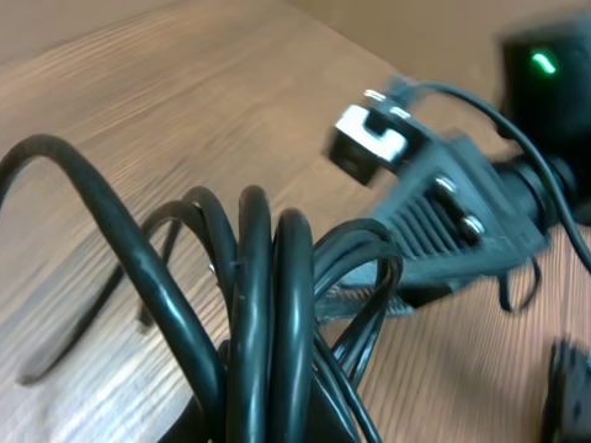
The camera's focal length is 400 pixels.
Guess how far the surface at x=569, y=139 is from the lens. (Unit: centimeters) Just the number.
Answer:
23.2
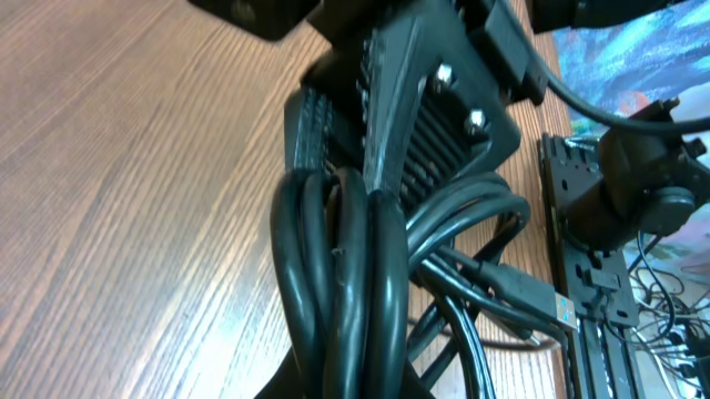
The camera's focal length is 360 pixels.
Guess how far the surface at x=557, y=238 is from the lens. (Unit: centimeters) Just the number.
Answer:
38.1
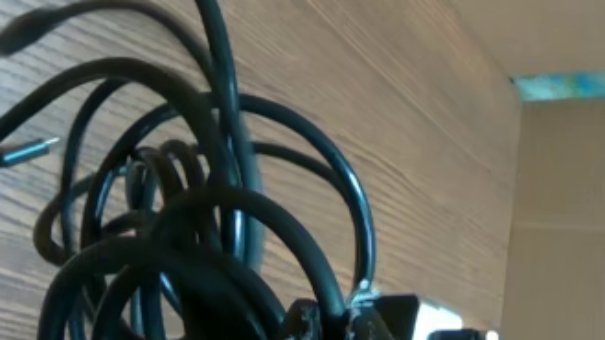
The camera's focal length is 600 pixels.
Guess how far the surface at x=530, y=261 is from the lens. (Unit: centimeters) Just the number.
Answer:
88.0
